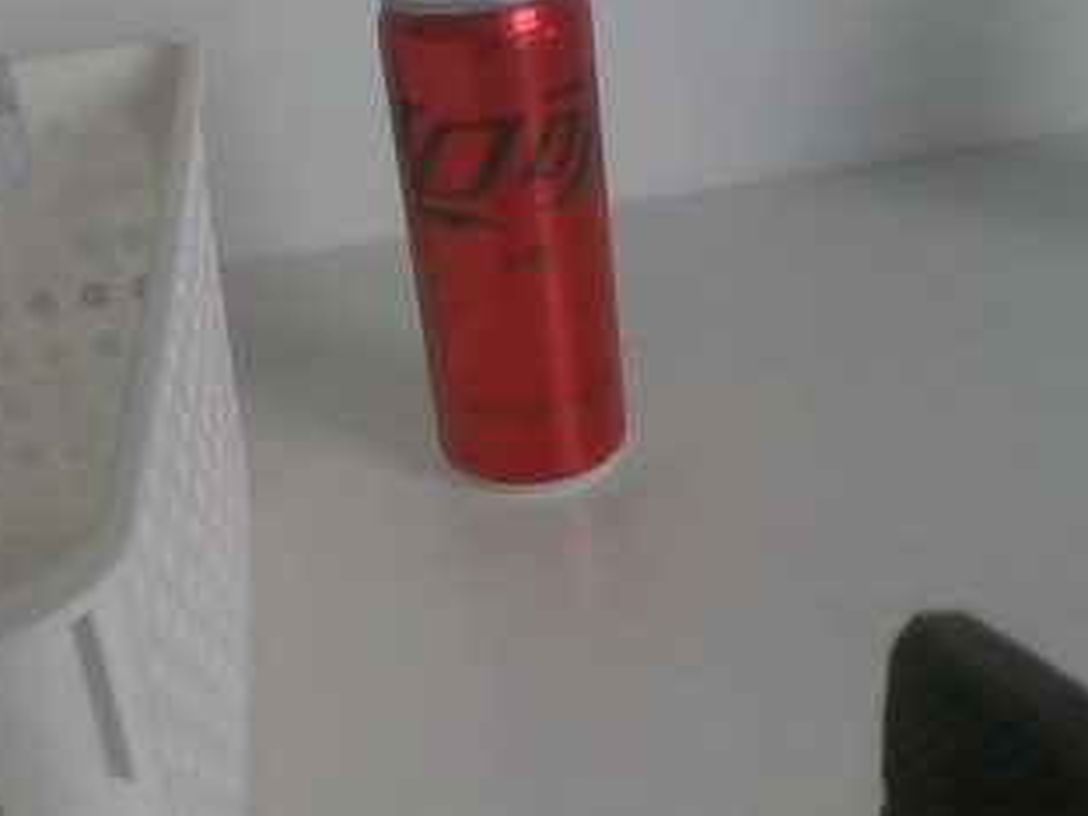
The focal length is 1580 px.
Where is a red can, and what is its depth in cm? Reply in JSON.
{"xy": [498, 215], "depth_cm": 40.8}
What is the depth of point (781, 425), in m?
0.472
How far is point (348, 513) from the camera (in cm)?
46.4
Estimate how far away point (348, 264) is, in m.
0.632
